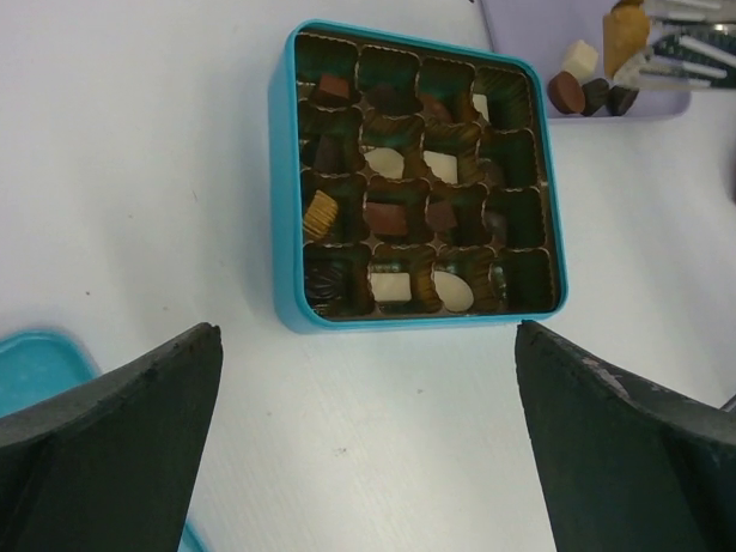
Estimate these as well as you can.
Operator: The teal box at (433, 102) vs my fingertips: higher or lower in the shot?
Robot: Higher.
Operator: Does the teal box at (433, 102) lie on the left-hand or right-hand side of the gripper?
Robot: Right.
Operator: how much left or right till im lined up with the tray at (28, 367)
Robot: 17.7cm left.
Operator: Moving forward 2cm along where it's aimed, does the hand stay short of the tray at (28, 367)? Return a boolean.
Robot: True
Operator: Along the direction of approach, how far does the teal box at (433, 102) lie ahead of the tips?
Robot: 23.7cm.
